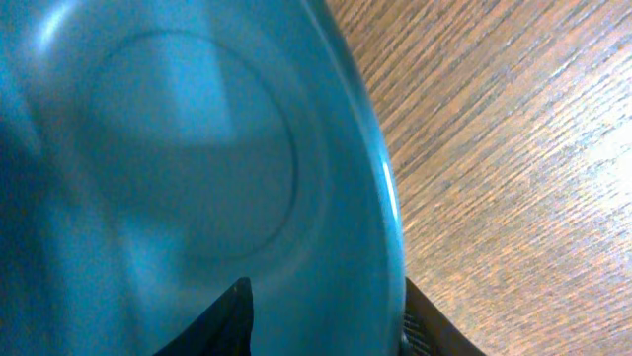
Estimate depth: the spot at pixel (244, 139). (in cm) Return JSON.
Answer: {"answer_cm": 11.4}
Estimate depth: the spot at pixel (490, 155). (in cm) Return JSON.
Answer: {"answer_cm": 9.9}
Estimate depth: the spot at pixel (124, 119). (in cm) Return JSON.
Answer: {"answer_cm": 12.4}
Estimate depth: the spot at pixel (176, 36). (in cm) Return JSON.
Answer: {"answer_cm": 10.6}
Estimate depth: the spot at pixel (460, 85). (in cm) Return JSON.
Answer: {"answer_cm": 9.4}
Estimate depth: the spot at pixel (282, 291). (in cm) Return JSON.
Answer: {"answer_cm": 12.9}
